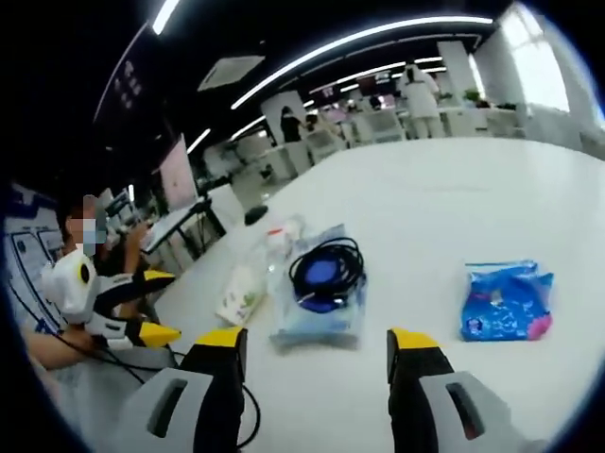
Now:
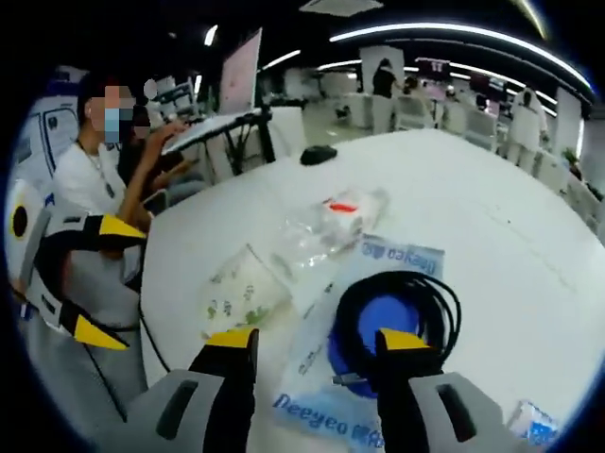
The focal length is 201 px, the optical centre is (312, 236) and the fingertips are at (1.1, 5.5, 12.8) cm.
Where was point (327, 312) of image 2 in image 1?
[287, 285]
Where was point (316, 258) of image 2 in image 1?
[272, 266]
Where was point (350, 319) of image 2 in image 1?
[300, 282]
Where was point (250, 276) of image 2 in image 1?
[240, 277]
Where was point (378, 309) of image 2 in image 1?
[314, 270]
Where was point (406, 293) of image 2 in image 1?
[330, 255]
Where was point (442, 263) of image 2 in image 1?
[344, 230]
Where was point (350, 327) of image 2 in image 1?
[302, 285]
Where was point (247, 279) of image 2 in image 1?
[239, 279]
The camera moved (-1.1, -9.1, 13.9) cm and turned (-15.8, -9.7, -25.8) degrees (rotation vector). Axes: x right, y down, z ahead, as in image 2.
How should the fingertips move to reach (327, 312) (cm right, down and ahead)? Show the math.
Match in image 1: (287, 285)
Lens distortion: small
With the camera's turn undone = (287, 285) rotated by (15.8, 9.7, 25.8) degrees = (314, 222)
Parallax in y = 222 - 312 = -90 px
Pixels from centre = 222 - 236 = -14 px
Depth = (focal length * move down - pixels from centre * move ahead) / parallax = (201 * (-9.1) - (-14) * 13.9) / (-90) = (-1829.1 - (-194.6)) / (-90) = -1634.5 / (-90) = 18.2 cm
Right of the camera: about 1.4 cm
Down from the camera: about 7.3 cm
From the fingertips = (right, down, depth) - fingertips = (1.4, 7.3, 18.2) - (1.1, 5.5, 12.8) = (0.3, 1.8, 5.4) cm
Between the fingers? no
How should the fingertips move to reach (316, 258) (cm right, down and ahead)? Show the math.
Match in image 1: (272, 266)
Lens distortion: small
With the camera's turn undone = (272, 266) rotated by (15.8, 9.7, 25.8) degrees = (309, 199)
Parallax in y = 199 - 258 = -59 px
Pixels from centre = 199 - 236 = -37 px
Depth = (focal length * move down - pixels from centre * move ahead) / parallax = (201 * (-9.1) - (-37) * 13.9) / (-59) = (-1829.1 - (-514.3)) / (-59) = -1314.8 / (-59) = 22.3 cm
Right of the camera = (x - centre x) * depth / focal length = (316 - 312) * 22.3 / 201 = 0.4 cm
Down from the camera = (y - centre y) * depth / focal length = (258 - 236) * 22.3 / 201 = 2.4 cm
From the fingertips = (right, down, depth) - fingertips = (0.4, 2.4, 22.3) - (1.1, 5.5, 12.8) = (-0.7, -3.1, 9.5) cm
Between the fingers? no
